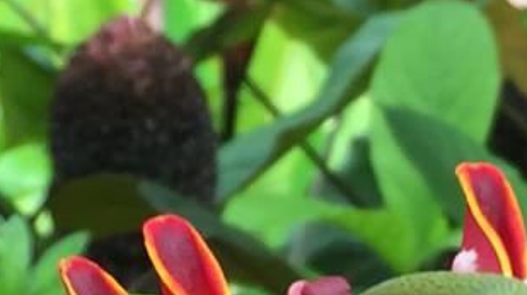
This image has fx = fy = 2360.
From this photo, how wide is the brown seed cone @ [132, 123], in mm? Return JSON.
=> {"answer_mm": 63}
